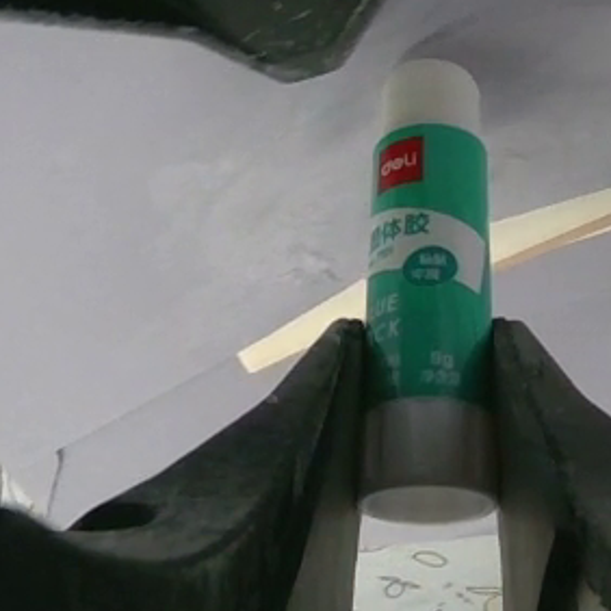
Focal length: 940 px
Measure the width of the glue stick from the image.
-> 1.8 cm.
